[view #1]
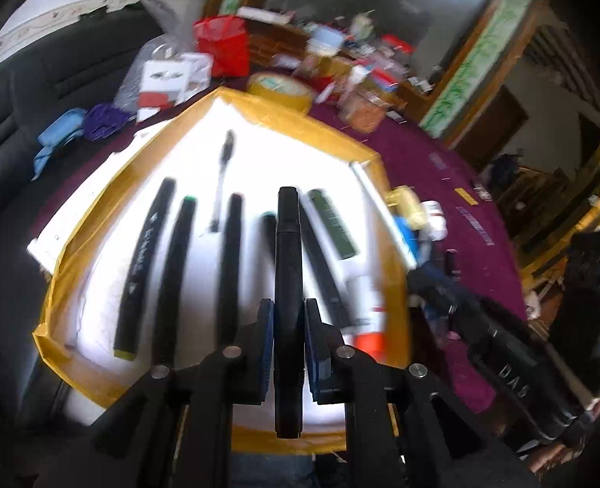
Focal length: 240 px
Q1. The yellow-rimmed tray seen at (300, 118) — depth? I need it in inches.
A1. Around 10.5 inches

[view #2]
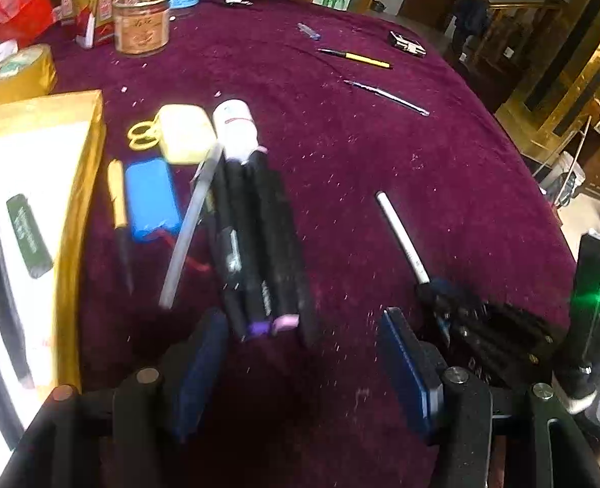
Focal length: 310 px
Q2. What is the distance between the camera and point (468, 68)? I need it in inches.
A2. Around 96.6 inches

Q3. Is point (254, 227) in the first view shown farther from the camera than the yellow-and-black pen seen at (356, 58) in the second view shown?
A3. No

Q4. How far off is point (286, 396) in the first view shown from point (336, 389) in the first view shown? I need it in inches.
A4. Around 1.5 inches

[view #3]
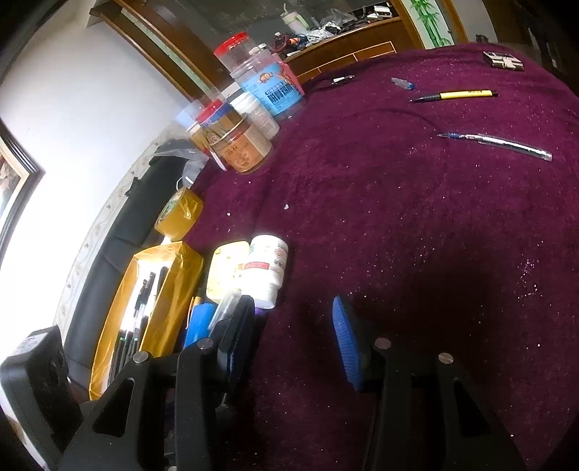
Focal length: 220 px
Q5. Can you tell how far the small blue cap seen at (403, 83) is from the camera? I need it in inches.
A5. Around 10.0 inches

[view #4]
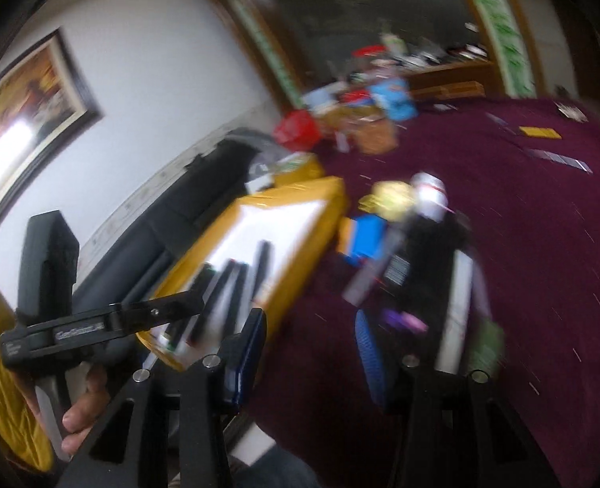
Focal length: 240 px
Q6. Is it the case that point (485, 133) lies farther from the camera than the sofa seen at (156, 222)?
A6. No

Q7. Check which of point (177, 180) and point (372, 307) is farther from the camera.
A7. Point (177, 180)

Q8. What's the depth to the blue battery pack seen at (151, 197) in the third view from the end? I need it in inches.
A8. Around 7.9 inches

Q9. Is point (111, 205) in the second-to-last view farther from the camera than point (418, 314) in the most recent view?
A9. Yes

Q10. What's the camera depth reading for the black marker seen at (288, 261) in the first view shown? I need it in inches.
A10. Around 4.9 inches

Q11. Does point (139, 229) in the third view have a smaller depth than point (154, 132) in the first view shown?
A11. No

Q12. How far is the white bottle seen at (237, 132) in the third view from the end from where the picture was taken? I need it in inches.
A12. Around 9.4 inches

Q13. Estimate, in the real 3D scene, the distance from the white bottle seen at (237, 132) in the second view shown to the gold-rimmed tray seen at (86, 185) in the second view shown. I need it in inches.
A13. Around 5.0 inches

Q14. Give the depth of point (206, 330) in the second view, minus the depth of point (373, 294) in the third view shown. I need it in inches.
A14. -1.5 inches

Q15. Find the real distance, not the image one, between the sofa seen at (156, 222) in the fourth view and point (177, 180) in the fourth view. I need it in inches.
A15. Around 13.5 inches

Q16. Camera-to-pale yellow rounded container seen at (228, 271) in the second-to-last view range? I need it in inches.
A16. Around 7.9 inches

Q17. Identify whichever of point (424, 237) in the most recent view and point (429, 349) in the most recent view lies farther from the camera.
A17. Point (424, 237) in the most recent view

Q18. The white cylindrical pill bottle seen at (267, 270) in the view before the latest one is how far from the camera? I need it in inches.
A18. Around 6.7 inches

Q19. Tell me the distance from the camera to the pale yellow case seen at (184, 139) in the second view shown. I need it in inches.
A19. Around 9.0 inches

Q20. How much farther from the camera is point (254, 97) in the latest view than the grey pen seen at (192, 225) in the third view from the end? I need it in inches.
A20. 57.0 inches

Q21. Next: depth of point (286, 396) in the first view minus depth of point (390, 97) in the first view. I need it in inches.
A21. Around -10.8 inches

